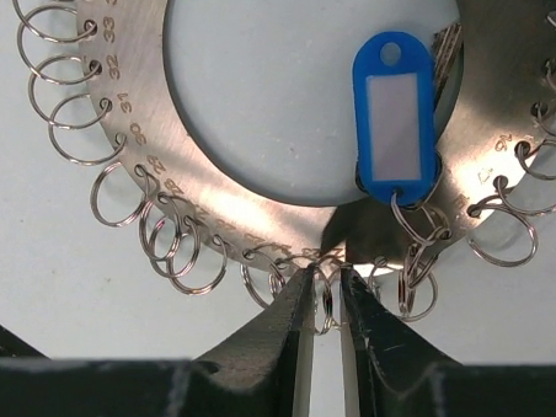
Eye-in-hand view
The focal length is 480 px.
Prompt: With pixel x increasing to the right, is the image centre's x minus the blue key tag at (394, 64)'s x-coordinate negative or positive?
Response: Negative.

Prompt: Would the blue key tag at (394, 64) appear on the right or left if this photo were shown mirrored?
Response: Left.

